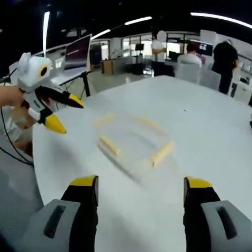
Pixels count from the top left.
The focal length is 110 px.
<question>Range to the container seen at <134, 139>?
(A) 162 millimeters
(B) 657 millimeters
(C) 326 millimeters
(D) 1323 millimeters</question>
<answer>(C)</answer>
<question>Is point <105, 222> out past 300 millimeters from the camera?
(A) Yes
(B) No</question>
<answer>(B)</answer>
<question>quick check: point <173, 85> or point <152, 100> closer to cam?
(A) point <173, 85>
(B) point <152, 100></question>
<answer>(B)</answer>
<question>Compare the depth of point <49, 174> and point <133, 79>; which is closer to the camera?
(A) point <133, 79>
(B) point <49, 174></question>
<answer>(B)</answer>
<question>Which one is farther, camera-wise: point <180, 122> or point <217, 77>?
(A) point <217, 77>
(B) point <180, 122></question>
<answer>(A)</answer>
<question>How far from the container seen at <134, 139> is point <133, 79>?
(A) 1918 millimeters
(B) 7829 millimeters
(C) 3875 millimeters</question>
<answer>(C)</answer>
